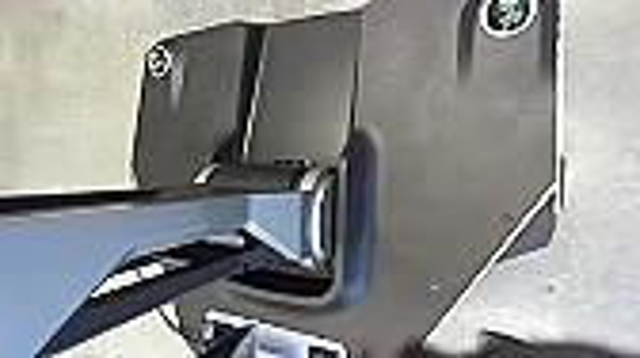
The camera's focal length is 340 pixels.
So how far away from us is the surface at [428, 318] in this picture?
38.1 centimeters, roughly.
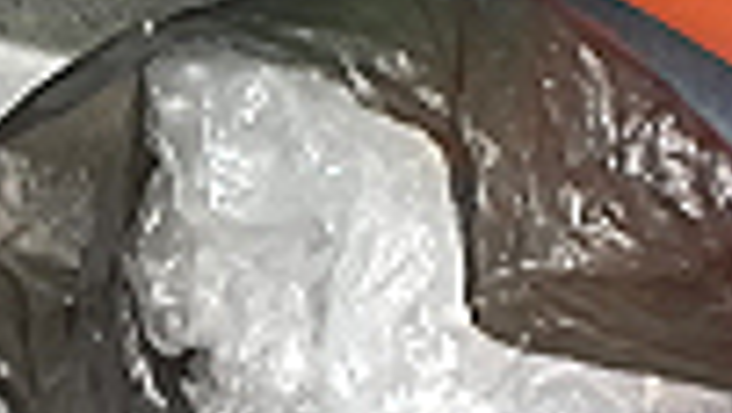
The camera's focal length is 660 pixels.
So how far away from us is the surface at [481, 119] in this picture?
16.3 centimeters, roughly.
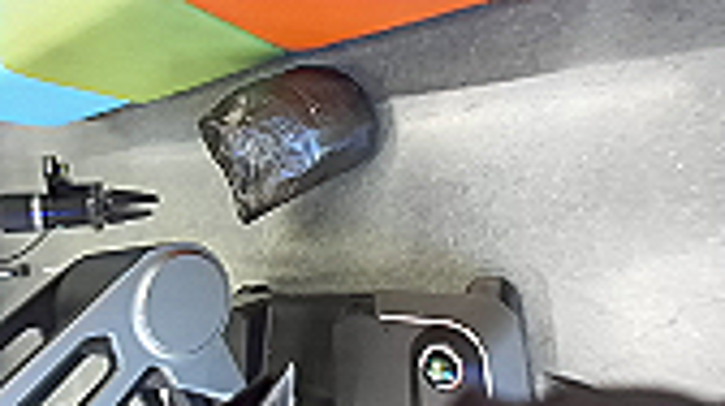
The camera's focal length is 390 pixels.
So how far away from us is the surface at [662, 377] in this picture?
59.6 centimeters, roughly.
